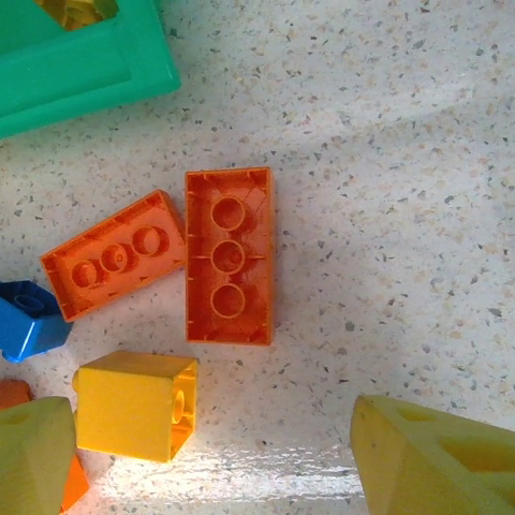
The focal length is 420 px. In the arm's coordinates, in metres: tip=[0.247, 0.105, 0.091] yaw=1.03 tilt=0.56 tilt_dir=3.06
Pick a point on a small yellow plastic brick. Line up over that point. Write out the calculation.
Small yellow plastic brick: at (133, 406)
Going straight down, the gripper lands at: (264, 352)
Gap right in the image: about -0.044 m
Gap up in the image: about -0.016 m
Image right, in the arm's axes = (cos(yaw), sin(yaw)) = (cos(1.03), sin(1.03)) = (0.515, 0.857)
Image up, in the arm's axes = (-sin(yaw), cos(yaw)) = (-0.857, 0.515)
Move = gap right * image right + gap up * image up = -0.044 * (0.515, 0.857) + (-0.016) * (-0.857, 0.515) = (-0.009, -0.046) m
Target = tip + move = (0.247, 0.105) + (-0.009, -0.046) = (0.238, 0.059) m
Length of the move = sqrt((-0.009)^2 + (-0.046)^2) = 0.047 m
Lined up before moving (within 0.02 m)? 0.047 >= 0.02, so no
